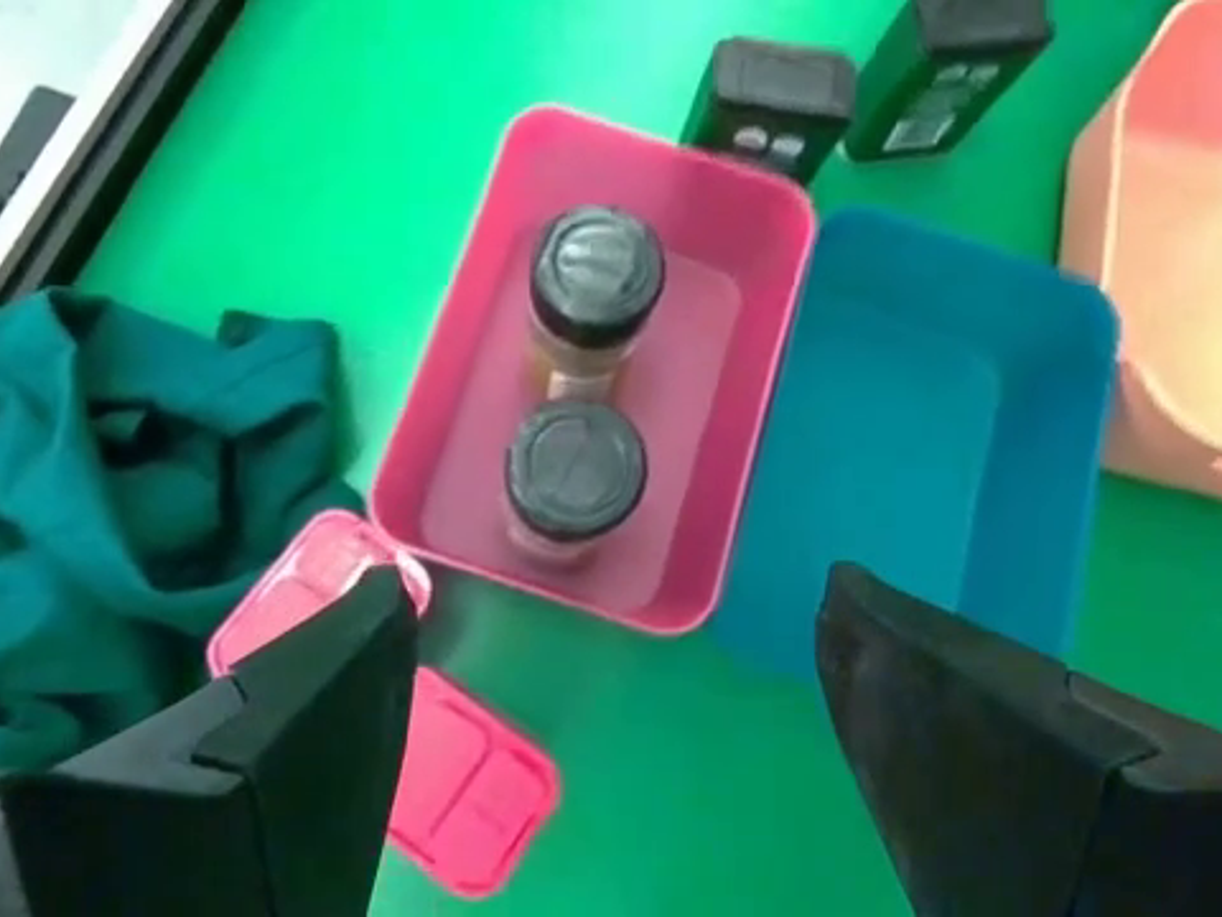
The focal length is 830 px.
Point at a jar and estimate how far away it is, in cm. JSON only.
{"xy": [599, 255], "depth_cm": 26.9}
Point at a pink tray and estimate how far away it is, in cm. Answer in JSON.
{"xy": [729, 215], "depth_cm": 35.0}
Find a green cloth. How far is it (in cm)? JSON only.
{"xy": [11, 505], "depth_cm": 27.0}
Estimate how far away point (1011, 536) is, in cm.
34.5
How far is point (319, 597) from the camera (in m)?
0.264
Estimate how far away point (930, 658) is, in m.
0.078
